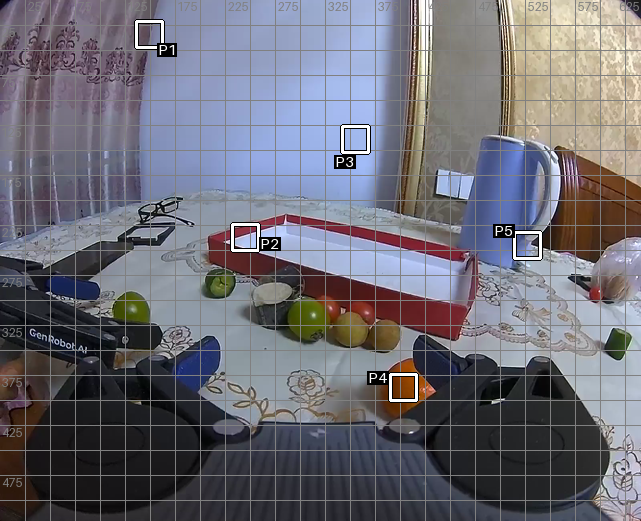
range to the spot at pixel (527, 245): 0.437 m
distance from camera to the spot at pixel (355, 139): 1.059 m
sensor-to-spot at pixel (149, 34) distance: 0.987 m
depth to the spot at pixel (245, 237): 0.434 m
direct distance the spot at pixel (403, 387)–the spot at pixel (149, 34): 1.741 m
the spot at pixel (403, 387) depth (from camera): 0.159 m
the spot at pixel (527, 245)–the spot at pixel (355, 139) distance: 0.796 m
